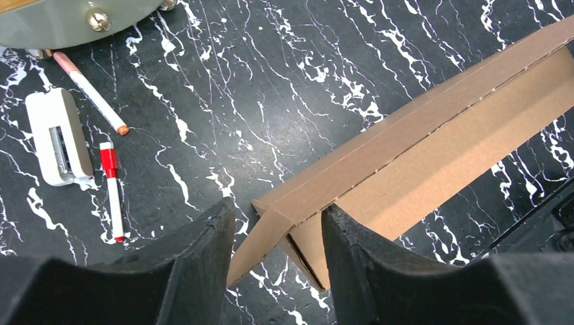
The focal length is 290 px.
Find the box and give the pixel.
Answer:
(440,136)

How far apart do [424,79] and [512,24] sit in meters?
0.187

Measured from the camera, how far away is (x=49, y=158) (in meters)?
0.303

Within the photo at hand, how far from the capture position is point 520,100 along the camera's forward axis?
0.688ft

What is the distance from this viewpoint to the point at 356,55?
0.403 metres

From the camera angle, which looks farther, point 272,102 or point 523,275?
point 272,102

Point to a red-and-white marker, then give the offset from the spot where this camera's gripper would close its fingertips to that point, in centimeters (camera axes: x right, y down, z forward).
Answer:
(112,192), offset (-18.7, 1.3, 17.7)

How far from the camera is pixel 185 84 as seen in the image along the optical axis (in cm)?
36.3

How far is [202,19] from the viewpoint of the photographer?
37.8 cm

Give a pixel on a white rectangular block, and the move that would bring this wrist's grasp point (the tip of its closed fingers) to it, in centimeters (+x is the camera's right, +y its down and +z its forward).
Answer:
[57,136], offset (-23.7, -4.8, 15.9)

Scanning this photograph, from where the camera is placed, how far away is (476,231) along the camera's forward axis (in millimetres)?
393

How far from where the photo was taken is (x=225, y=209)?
0.122 metres

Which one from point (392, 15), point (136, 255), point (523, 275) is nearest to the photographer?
point (523, 275)

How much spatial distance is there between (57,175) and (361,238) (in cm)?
33.5

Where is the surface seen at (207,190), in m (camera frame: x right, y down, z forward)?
(-0.088, 0.030, 0.349)

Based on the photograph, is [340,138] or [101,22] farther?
[340,138]

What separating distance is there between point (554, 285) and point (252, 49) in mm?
394

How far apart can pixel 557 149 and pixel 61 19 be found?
0.655 meters

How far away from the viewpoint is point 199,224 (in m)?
0.103

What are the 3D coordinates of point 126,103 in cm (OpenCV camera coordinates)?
(-18.6, -7.4, 34.9)
